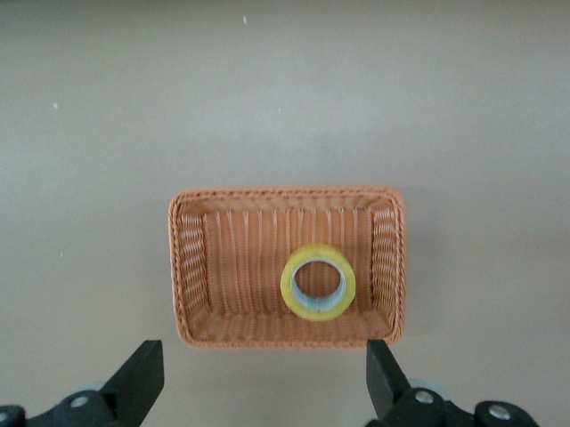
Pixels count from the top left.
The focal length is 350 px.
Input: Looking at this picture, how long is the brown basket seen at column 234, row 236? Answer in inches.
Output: close to 13.4 inches
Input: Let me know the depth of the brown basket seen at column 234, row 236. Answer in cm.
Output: I'd estimate 56.0 centimetres.
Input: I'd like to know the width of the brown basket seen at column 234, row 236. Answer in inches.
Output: The brown basket seen at column 234, row 236: about 9.4 inches.
